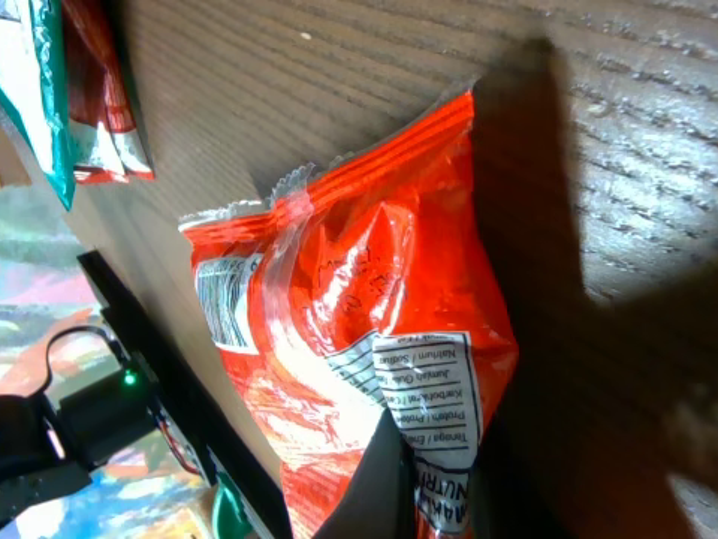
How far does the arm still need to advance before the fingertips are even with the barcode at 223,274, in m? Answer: 0.036 m forward.
